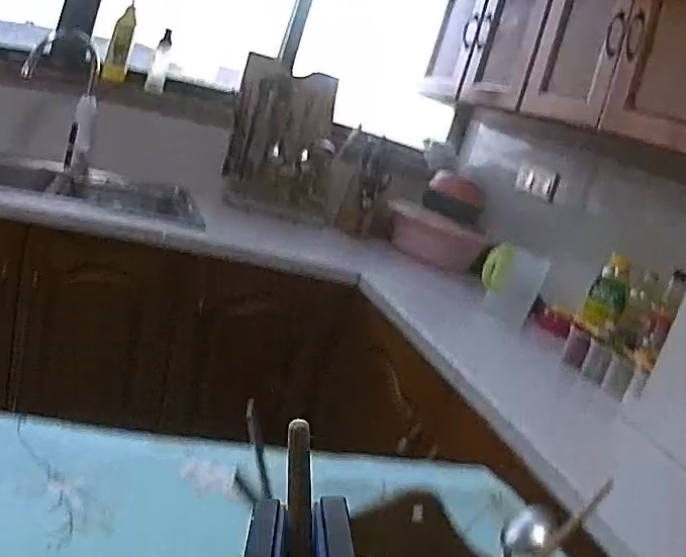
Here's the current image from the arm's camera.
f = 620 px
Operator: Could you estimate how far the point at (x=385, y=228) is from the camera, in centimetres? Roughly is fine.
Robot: roughly 185 cm
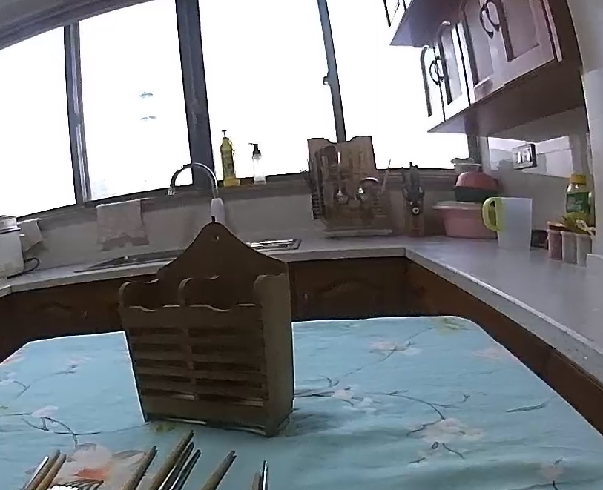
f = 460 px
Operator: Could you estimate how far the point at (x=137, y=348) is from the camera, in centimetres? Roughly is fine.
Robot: roughly 40 cm
